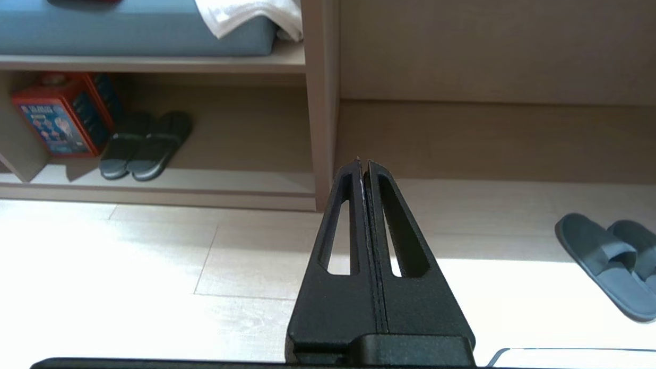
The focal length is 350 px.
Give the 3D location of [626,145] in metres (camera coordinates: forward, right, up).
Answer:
(1.067, 0.937, 0.122)

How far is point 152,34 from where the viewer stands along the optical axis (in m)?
0.634

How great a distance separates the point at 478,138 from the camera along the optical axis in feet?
3.649

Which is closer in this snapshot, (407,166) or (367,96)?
(407,166)

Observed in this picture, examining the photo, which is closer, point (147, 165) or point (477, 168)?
point (147, 165)

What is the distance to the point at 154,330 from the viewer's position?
735 millimetres

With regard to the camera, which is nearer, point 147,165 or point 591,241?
point 591,241

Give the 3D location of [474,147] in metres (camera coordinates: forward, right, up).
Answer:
(1.086, 0.462, 0.118)

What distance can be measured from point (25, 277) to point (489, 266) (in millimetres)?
1107

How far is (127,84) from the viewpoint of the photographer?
1.191 metres

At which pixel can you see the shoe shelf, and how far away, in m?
[231,181], 0.922 m

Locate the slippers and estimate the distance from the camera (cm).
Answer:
(611, 263), 78.0 cm

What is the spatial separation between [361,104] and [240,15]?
714 millimetres

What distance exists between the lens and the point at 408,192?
96.7cm

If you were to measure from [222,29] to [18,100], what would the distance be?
0.659m

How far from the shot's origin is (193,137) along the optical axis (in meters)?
1.051

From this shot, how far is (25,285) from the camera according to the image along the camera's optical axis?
0.812m

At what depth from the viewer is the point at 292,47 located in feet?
2.173

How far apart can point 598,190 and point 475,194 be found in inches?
13.70
